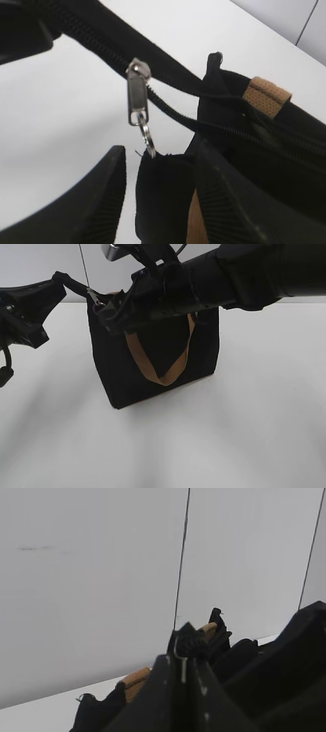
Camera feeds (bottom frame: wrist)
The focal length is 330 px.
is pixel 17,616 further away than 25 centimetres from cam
yes
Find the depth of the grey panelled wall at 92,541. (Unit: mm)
about 503 millimetres
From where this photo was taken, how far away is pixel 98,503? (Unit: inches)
about 19.2 inches
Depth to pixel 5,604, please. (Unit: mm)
about 470 millimetres
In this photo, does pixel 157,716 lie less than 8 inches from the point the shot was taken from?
yes
